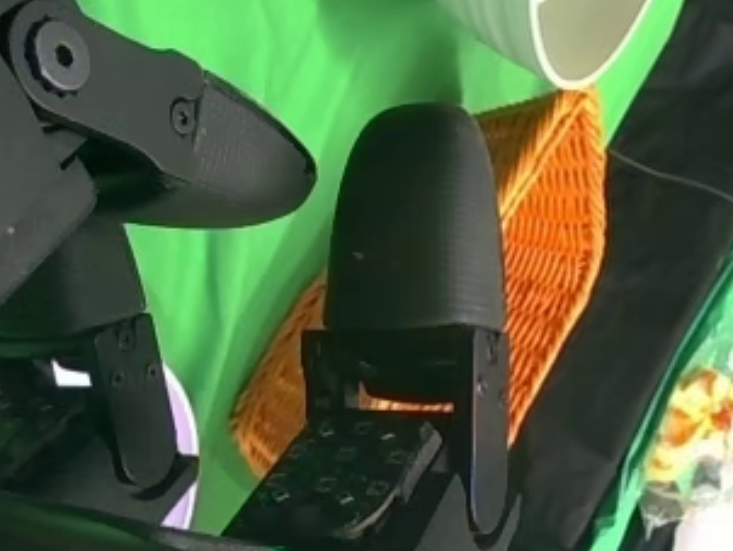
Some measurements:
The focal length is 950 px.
- What's the distance to pixel (554, 508) from the camera position (cm)?
- 93.4cm.
- Camera-to-pixel (714, 423) range (cm)?
- 97.6cm.
- Identify whichever of pixel (612, 236) and pixel (120, 457) lies farther from the camera.
- Pixel (612, 236).
- What is the true 3D distance from pixel (714, 423) to pixel (612, 236) (cm)?
- 23.5cm.
- Camera distance of pixel (615, 324) (cm)?
- 101.1cm.
- For my depth test, please say which of pixel (654, 435) and pixel (435, 13) is the farther object.
- Pixel (654, 435).
- Please estimate how far pixel (554, 508) lies from pixel (120, 457). Use cm.
- 81.0cm.
